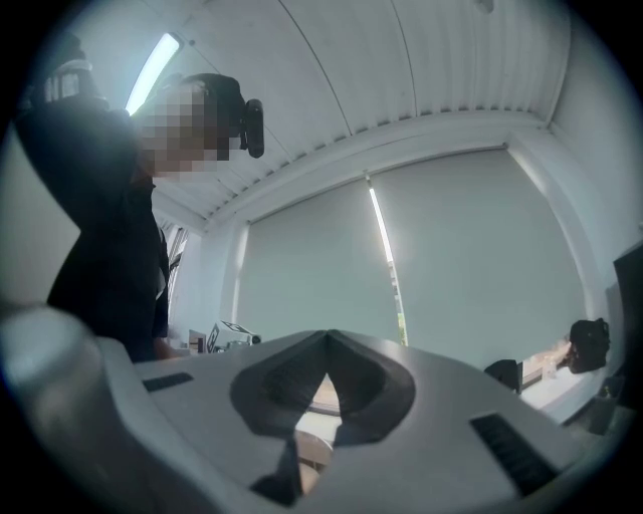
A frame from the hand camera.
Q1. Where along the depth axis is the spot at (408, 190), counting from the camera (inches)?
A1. Somewhere near 49.0 in.

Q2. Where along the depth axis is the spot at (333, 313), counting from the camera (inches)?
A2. Somewhere near 43.8 in.

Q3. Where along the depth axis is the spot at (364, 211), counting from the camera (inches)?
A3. Somewhere near 53.8 in.

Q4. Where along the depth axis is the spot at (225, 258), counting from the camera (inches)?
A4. Somewhere near 56.2 in.

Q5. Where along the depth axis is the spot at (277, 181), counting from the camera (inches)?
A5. Somewhere near 58.0 in.

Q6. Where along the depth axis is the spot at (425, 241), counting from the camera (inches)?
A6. Somewhere near 42.7 in.

